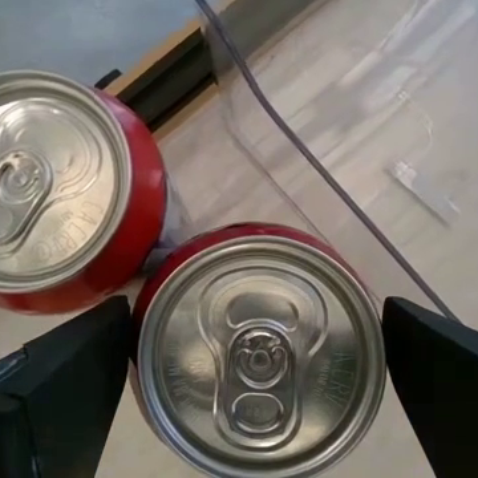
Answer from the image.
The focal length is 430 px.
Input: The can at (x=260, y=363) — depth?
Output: 0.095 meters
